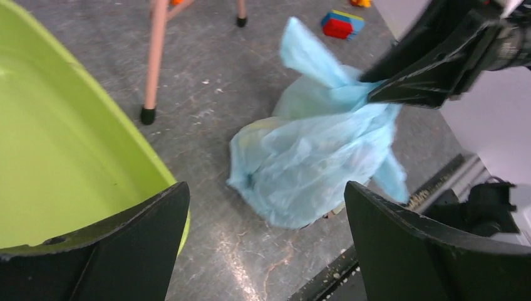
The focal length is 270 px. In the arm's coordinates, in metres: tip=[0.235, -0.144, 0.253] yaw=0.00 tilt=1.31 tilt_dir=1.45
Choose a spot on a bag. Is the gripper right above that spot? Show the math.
Bag: pixel (315, 147)
Where the gripper would land: (191, 232)
Error right in the picture ≈ 0.106 m
Error up in the picture ≈ 0.083 m
Picture right, in the arm's axes = (cos(yaw), sin(yaw)) = (cos(0.00), sin(0.00)) = (1.000, 0.000)
Picture up, in the arm's axes = (-sin(yaw), cos(yaw)) = (0.000, 1.000)
Move = error right * picture right + error up * picture up = 0.106 * (1.000, 0.000) + 0.083 * (0.000, 1.000) = (0.106, 0.083) m
New position = tip + move = (0.235, -0.144) + (0.106, 0.083) = (0.341, -0.061) m
Length of the move = sqrt(0.106^2 + 0.083^2) = 0.135 m
Lined up (within 0.02 m)? 0.135 >= 0.02, so no
